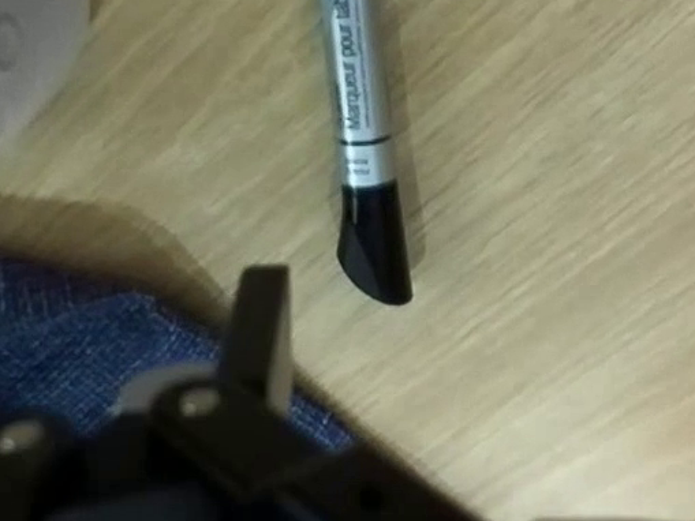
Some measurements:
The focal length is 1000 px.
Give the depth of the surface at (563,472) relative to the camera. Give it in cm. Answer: Approximately 34.7 cm.
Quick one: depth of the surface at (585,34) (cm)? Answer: Approximately 28.0 cm.
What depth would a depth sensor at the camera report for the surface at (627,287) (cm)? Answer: Approximately 31.4 cm.
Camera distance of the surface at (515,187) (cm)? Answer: Approximately 30.2 cm.
